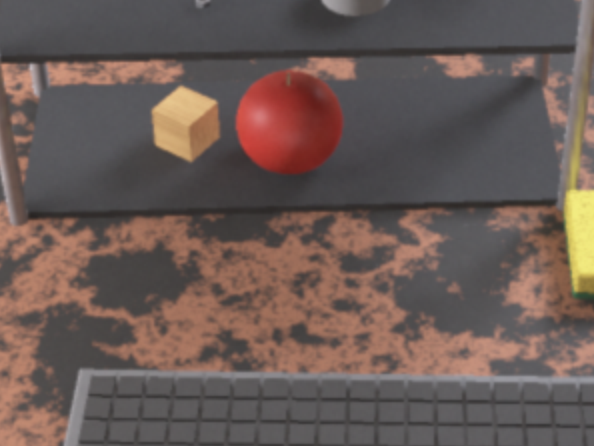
What distance is the cube seen at (187, 123) from the camera at? Measure in cm. Round it. Number only.
118
I'm checking: the spot at pixel (359, 119) further than 220 cm from the camera?
No.
The spot at pixel (271, 119) — depth? Measure in cm. Round it. Number only.
114
please estimate depth for the spot at pixel (207, 97)
Measure in cm. Round it. Number only.
126
Pick the nearer of the spot at pixel (513, 161) and the spot at pixel (523, 393).
spot at pixel (523, 393)
Tell me the distance from the viewpoint to the spot at pixel (423, 159). Measure in cm. Round it. Number only.
120
Compute the depth of the spot at pixel (491, 237) in camera coordinates. Measure in cm. Round it. Number only.
115
What is the true 3D distance from the cube seen at (187, 123) to the spot at pixel (423, 159)? Measure in cm. Round it. Number only.
18
